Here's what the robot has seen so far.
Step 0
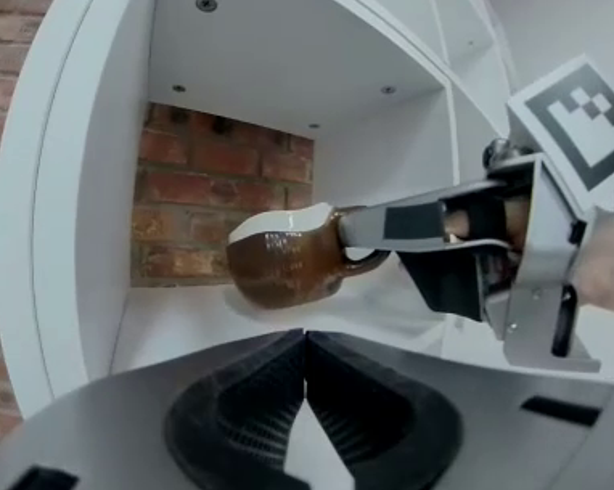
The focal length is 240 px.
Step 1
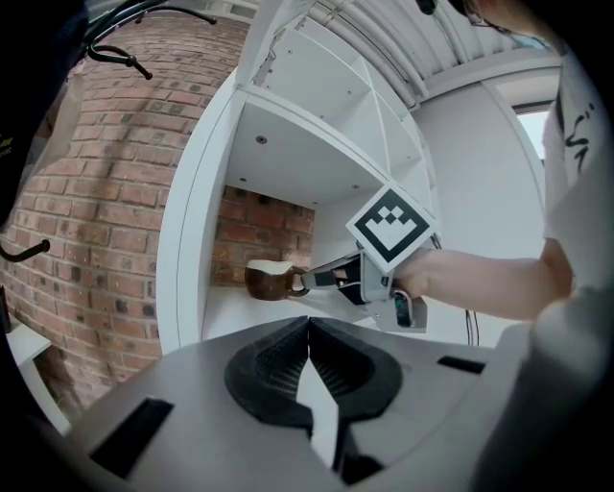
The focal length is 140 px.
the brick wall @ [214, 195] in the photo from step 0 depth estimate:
37.3 cm
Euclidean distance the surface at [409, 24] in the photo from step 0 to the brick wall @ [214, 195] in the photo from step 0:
37.3 cm
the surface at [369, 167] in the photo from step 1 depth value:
21.0 cm
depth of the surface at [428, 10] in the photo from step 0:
18.9 cm
